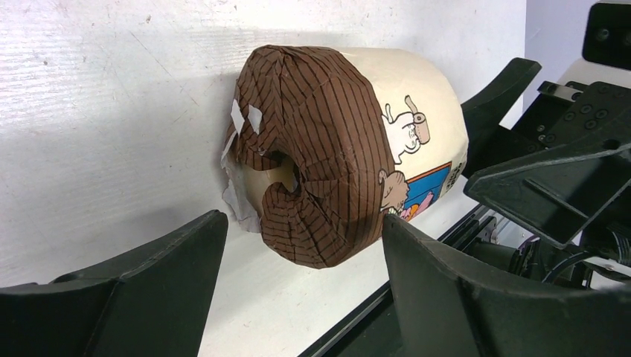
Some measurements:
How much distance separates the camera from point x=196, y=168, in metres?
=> 0.193 metres
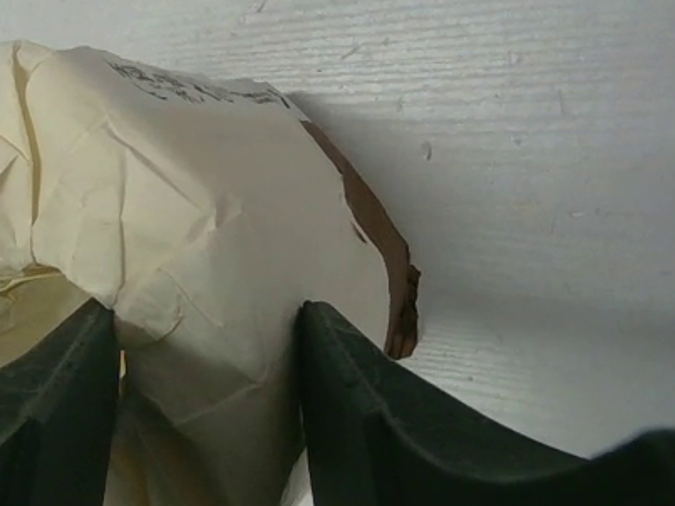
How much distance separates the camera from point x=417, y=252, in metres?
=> 0.230 metres
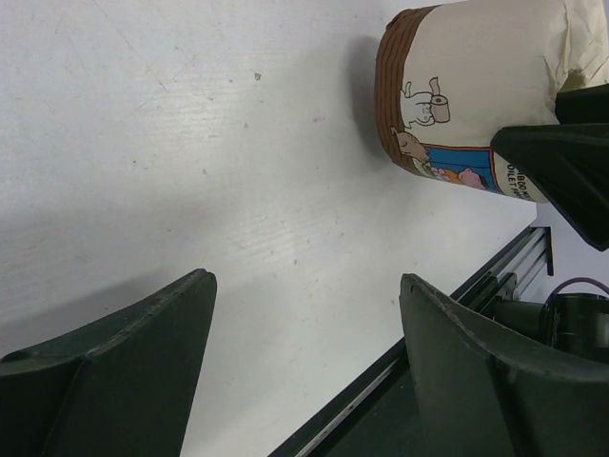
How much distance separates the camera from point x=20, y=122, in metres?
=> 0.159 metres
